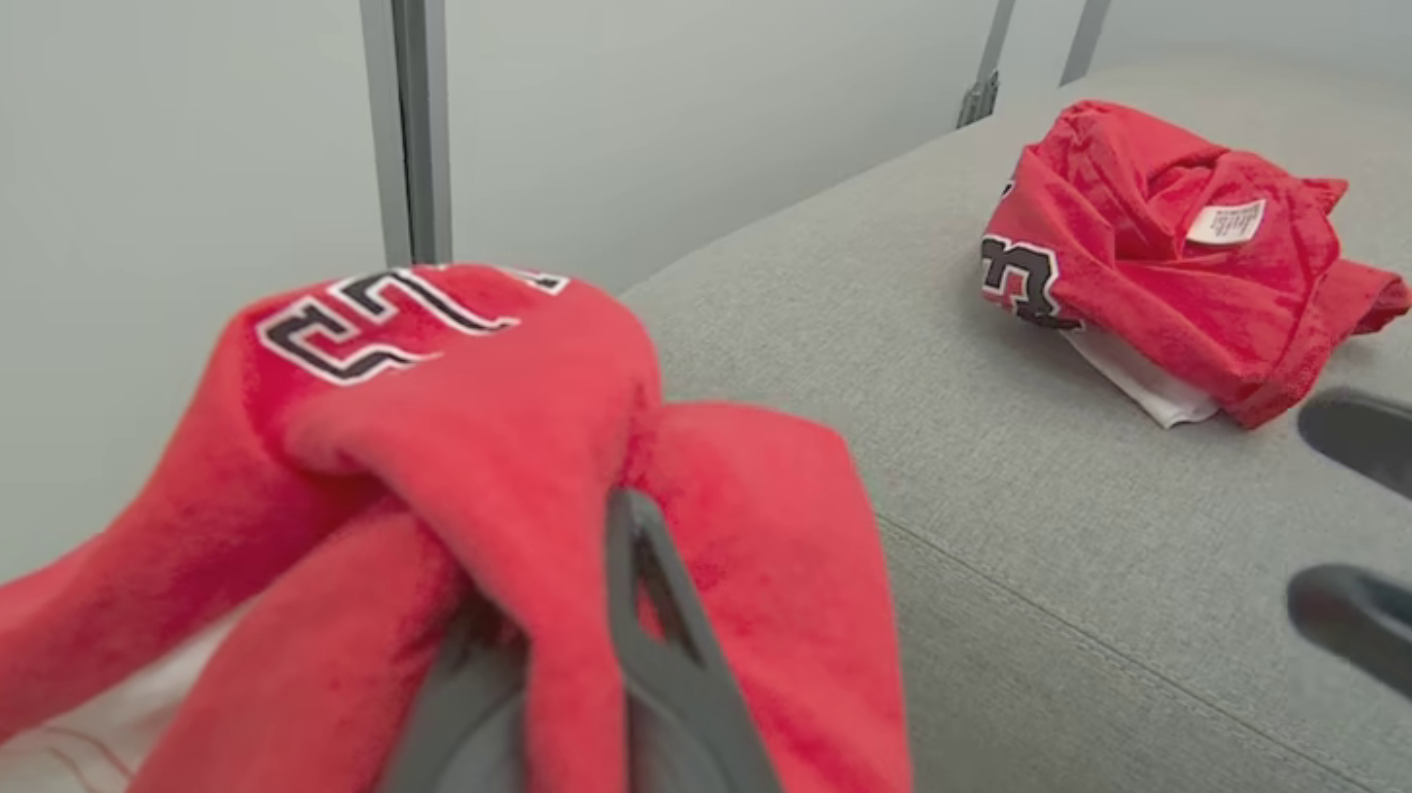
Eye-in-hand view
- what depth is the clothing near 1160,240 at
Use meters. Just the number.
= 0.444
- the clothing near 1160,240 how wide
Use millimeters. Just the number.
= 173
